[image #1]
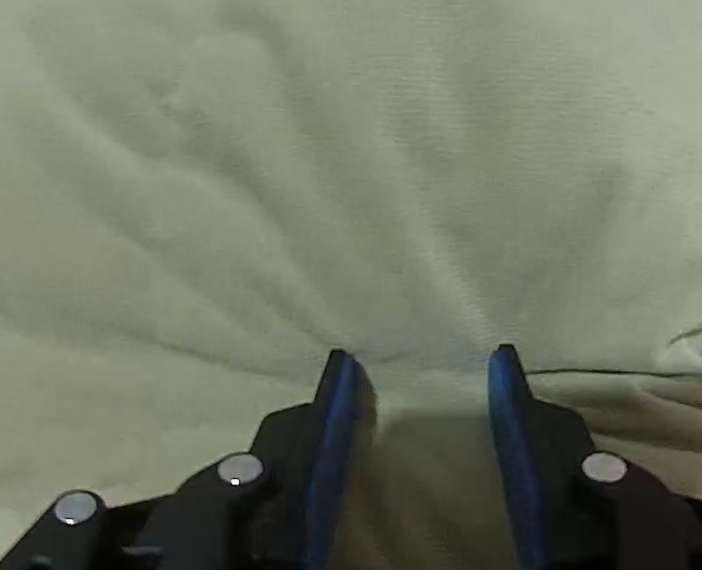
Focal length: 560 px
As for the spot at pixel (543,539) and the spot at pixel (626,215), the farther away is the spot at pixel (626,215).
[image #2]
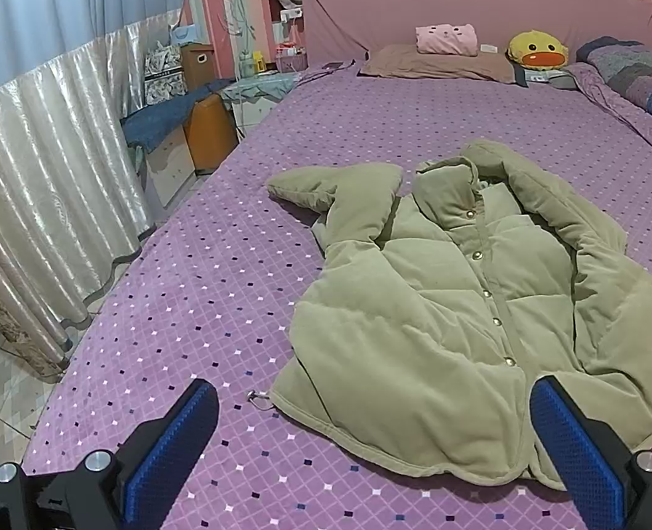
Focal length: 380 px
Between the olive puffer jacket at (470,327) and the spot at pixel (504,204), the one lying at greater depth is the spot at pixel (504,204).
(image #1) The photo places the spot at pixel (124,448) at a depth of 5 inches.
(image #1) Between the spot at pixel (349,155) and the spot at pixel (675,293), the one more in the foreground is the spot at pixel (675,293).
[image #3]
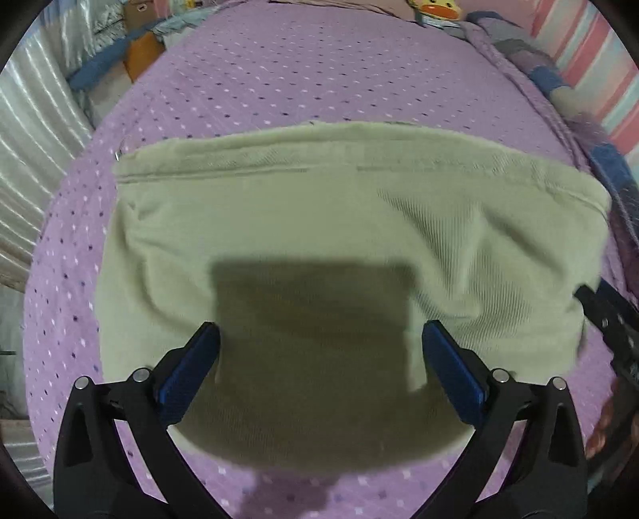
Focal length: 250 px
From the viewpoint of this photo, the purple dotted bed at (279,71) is 16 inches away.
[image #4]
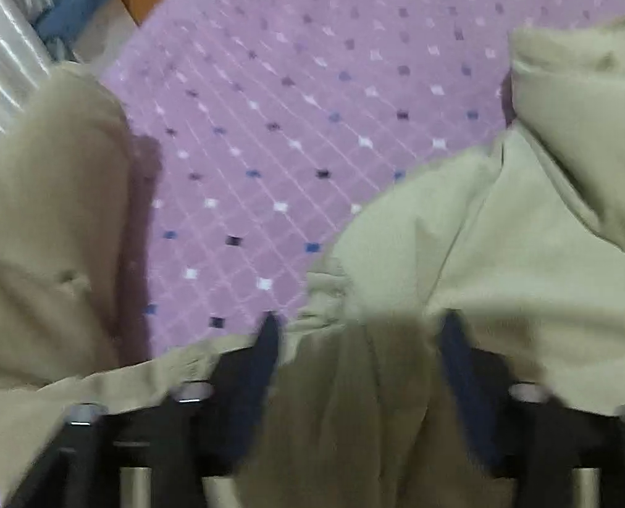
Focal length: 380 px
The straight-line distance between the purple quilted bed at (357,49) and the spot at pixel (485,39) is 4 inches.
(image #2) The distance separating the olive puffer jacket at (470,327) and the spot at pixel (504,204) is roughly 11 inches.
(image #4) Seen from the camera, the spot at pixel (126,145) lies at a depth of 10 inches.
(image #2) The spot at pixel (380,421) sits 13 inches from the camera.
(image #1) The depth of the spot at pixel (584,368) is 4 inches.
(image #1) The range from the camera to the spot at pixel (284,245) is 5 inches.
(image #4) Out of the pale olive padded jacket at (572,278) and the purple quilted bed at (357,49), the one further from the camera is the purple quilted bed.
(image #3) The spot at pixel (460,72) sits 20 inches from the camera.
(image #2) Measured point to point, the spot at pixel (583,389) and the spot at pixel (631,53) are 70 inches apart.
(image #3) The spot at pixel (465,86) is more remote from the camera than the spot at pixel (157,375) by 16 inches.
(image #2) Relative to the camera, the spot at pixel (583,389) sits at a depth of 12 inches.
